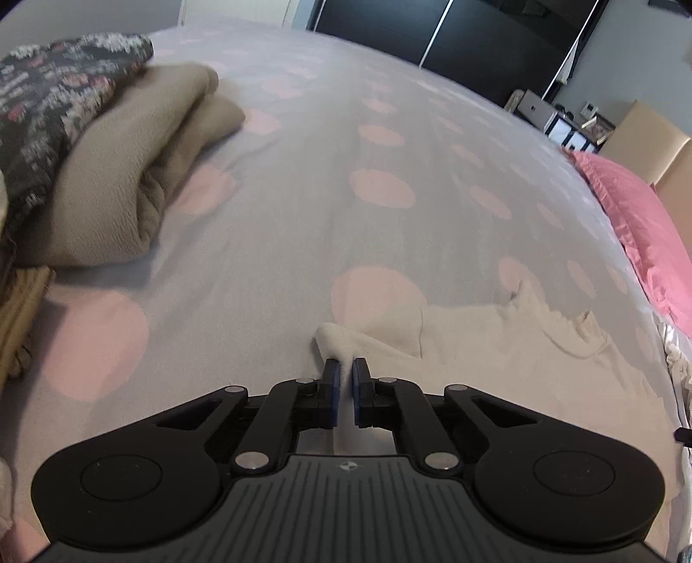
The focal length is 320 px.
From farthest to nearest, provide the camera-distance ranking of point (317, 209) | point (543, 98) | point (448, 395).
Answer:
point (543, 98) > point (317, 209) > point (448, 395)

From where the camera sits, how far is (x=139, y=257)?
0.602 ft

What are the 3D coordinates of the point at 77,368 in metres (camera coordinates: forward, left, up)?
(0.127, 0.148, -0.042)

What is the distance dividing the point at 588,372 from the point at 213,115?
45.0cm

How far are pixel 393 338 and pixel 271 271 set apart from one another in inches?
3.60

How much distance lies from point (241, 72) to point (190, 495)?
24.03 inches

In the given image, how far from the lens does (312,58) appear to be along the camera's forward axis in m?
0.641

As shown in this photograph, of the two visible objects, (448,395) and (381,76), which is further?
(381,76)

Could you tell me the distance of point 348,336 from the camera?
0.590 feet

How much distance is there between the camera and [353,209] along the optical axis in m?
0.286

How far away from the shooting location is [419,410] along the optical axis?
0.084 meters

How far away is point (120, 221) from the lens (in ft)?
0.459

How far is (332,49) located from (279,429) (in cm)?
105.2

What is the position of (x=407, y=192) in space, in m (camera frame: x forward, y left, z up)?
(0.341, -0.066, 0.108)

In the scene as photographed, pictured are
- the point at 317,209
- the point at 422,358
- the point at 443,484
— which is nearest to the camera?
the point at 443,484

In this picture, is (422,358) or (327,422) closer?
(327,422)

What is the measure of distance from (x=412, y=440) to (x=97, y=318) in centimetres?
18.2

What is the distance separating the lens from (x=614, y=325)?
35.7cm

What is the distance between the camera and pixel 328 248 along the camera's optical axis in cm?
24.4

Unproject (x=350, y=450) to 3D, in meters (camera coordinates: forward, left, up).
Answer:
(0.151, -0.002, -0.081)

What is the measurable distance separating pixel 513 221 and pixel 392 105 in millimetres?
328

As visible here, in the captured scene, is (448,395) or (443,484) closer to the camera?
(443,484)

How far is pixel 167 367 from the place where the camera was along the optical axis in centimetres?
15.1
